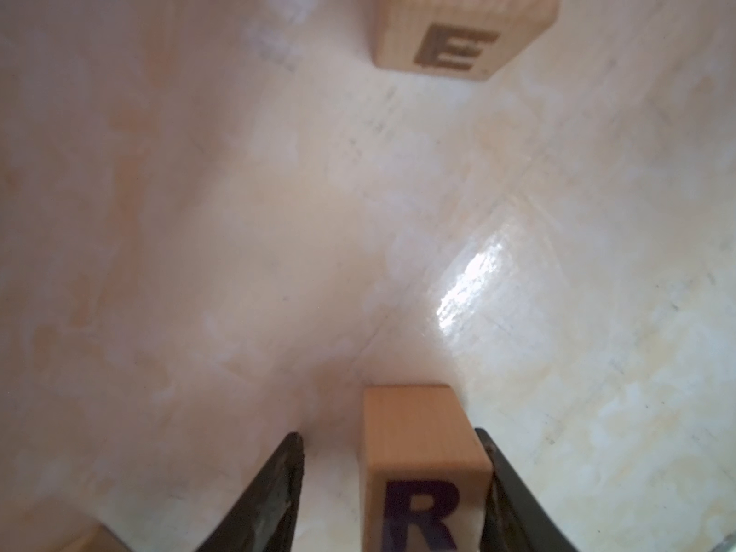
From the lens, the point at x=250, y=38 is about 7.4 cm away.
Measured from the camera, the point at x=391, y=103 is 7.8 cm away.
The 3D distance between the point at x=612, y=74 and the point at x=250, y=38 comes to 9.4 cm.
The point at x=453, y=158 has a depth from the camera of 8.2 cm.
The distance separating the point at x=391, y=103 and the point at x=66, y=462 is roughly 13.7 cm.
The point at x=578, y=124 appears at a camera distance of 8.1 cm.
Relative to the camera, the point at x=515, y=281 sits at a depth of 9.1 cm.
